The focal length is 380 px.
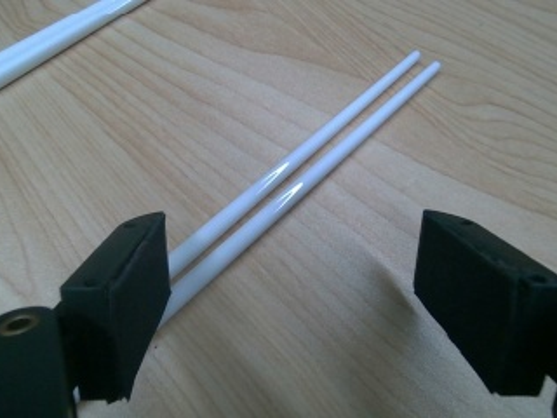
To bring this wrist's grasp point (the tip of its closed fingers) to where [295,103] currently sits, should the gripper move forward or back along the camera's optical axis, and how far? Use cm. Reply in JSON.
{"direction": "forward", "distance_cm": 2.7}

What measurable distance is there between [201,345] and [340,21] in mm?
137

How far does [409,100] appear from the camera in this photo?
14.2 cm

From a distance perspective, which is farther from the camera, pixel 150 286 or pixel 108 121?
pixel 108 121

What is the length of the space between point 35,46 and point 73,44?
14 millimetres

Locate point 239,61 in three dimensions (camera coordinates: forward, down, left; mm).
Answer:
(147, -58, 15)

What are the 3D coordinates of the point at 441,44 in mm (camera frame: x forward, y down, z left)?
(156, -67, -66)

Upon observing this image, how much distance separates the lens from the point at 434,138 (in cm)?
13.5

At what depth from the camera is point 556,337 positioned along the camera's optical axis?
6.6 cm

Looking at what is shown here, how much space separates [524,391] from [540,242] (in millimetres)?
67

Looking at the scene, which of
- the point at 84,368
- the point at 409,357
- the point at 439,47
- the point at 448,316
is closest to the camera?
the point at 84,368

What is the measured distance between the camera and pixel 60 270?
108 millimetres

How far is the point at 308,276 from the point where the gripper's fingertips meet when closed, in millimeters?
12

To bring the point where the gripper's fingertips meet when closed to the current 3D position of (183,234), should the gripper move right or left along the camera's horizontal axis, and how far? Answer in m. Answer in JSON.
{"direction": "left", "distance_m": 0.033}

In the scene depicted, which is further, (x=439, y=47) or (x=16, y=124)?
(x=439, y=47)

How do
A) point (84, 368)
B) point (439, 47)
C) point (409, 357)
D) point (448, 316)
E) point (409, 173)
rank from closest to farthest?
point (84, 368), point (448, 316), point (409, 357), point (409, 173), point (439, 47)

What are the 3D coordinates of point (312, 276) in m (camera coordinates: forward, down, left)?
(0.112, 0.020, -0.010)

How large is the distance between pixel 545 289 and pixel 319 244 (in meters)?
0.06

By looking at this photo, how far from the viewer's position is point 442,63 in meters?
0.15

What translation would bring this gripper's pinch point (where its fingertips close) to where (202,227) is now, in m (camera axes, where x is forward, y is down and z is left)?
(0.003, -0.003, 0.027)

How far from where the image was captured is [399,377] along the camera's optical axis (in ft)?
0.33

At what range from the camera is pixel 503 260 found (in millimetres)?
71

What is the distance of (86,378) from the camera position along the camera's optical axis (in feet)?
0.21

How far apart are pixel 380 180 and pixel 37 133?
0.12 meters

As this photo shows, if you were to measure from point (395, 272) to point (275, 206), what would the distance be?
0.04 meters

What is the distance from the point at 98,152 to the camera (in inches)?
4.98

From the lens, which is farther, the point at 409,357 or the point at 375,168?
the point at 375,168
